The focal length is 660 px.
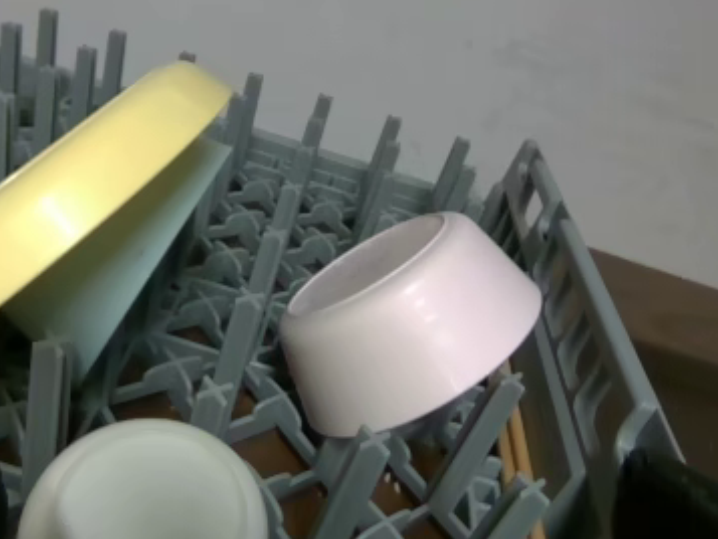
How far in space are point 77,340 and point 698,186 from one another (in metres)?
0.56

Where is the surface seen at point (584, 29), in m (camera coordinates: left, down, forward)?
(-0.181, -0.195, 0.540)

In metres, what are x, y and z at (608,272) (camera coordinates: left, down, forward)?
(-0.219, 0.002, 0.600)

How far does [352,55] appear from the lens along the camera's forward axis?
1.847ft

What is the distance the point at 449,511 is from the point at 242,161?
0.32 meters

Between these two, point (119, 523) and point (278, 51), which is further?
point (278, 51)

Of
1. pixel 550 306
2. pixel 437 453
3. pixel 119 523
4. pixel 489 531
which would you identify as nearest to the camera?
pixel 119 523

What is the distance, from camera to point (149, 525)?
146 mm

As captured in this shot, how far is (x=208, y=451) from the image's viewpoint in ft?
0.54

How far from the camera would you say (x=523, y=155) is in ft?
1.66

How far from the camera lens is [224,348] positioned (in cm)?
25.5

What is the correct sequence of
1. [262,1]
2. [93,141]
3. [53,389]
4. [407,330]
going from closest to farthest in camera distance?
[93,141] → [53,389] → [407,330] → [262,1]

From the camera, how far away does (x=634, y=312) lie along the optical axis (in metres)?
0.55

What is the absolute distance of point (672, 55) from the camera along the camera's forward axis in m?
0.55

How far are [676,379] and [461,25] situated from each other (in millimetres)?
317

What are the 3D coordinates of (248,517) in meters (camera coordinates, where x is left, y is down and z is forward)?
(0.027, 0.060, 0.156)

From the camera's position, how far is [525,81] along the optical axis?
563mm

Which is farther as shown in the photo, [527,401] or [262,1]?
[262,1]

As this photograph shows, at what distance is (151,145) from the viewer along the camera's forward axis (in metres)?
0.18

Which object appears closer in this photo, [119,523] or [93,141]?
[119,523]

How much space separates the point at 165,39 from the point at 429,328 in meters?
0.44

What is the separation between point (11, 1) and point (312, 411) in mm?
513

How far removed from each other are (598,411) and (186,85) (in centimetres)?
21.3
